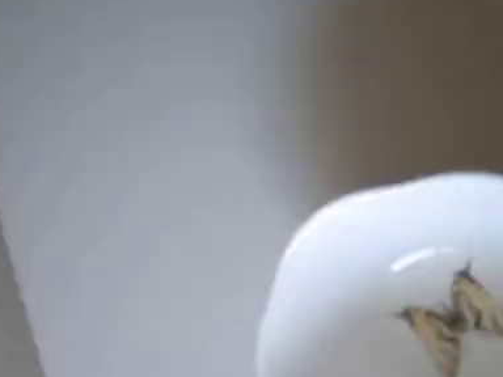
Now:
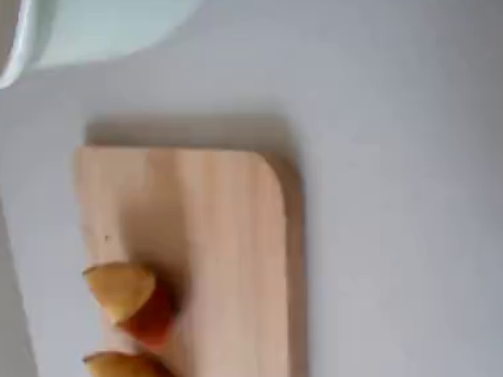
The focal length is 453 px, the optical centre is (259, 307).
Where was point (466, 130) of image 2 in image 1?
out of view
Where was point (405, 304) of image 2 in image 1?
out of view
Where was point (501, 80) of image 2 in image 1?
out of view
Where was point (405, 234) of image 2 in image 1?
out of view
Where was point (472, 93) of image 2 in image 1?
out of view
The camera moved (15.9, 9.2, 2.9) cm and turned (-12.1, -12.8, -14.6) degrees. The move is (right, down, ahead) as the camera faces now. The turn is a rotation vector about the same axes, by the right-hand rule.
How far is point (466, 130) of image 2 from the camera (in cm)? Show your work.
Same point in image 1: out of view, so can't triangulate
Depth ≈ 10.1 cm
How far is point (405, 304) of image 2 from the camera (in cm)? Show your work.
Same point in image 1: out of view, so can't triangulate
Depth ≈ 12.4 cm
